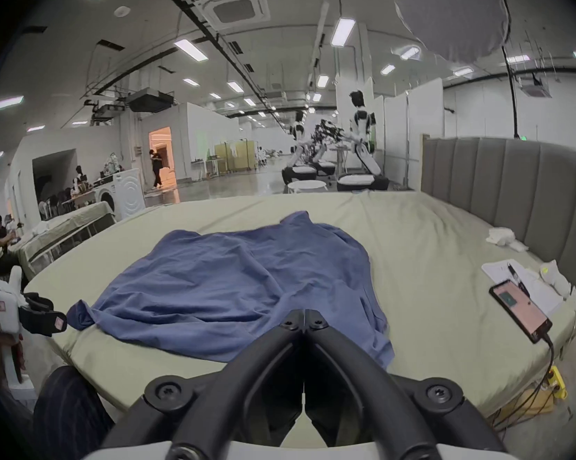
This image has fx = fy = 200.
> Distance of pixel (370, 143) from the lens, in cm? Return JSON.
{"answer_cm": 240.2}
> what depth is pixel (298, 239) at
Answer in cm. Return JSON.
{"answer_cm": 50.5}
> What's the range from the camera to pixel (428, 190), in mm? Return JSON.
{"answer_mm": 947}
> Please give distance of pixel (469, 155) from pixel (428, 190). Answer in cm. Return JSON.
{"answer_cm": 40.0}
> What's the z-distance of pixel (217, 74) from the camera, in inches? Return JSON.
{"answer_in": 245.2}
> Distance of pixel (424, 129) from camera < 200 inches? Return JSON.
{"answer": true}
